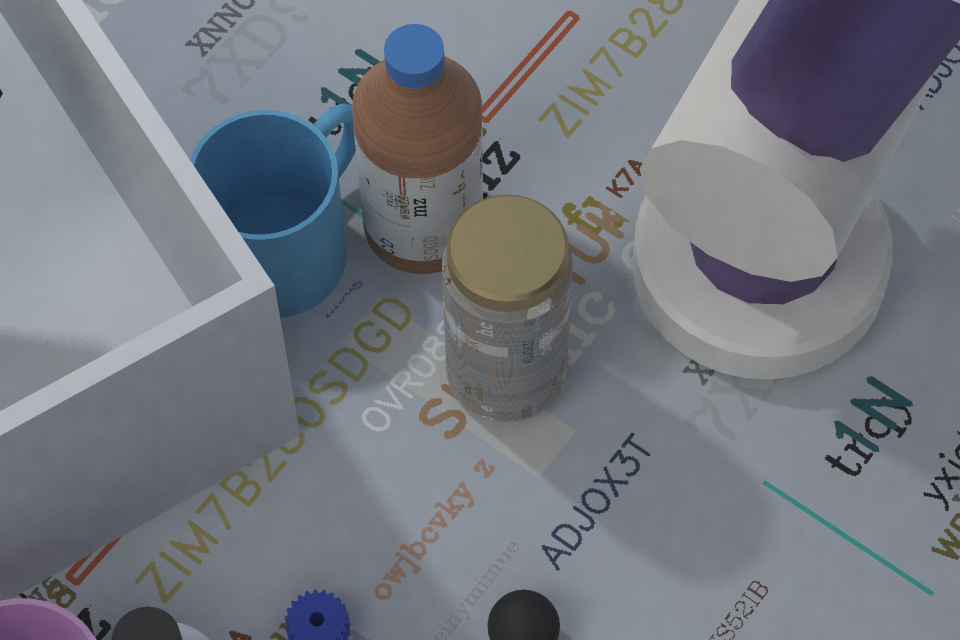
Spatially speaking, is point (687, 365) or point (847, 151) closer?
point (847, 151)

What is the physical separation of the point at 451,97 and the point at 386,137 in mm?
39

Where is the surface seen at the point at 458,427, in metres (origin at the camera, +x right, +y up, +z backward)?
(-0.012, -0.058, -1.298)

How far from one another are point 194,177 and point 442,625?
0.267m

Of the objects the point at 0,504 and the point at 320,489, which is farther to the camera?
the point at 320,489

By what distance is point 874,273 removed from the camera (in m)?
1.300

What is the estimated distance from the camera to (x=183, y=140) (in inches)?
54.42

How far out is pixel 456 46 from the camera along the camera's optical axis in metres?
1.411

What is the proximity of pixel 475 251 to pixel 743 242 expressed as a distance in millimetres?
135

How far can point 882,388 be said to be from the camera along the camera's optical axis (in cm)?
130.7

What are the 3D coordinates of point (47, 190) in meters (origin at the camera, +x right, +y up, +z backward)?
(-0.244, 0.073, -1.364)

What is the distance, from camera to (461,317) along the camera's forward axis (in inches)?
47.50

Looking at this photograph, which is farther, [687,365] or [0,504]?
[687,365]

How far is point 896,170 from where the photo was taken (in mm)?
1371

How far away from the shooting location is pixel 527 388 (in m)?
1.261

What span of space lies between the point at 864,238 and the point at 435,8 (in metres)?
0.296

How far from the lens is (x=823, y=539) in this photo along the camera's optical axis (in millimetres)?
1267
